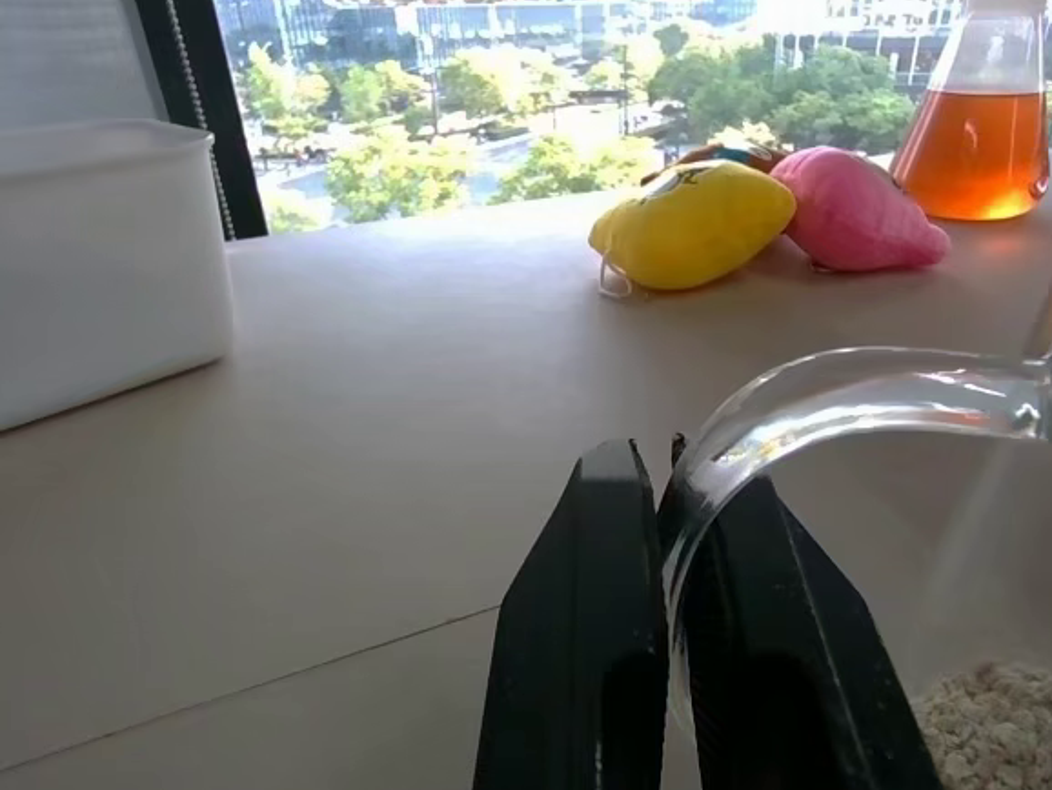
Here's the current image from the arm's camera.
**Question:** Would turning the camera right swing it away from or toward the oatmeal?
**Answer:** Toward

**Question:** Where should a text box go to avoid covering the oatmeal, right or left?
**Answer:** Left

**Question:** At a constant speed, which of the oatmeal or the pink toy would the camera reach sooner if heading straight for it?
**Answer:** The oatmeal

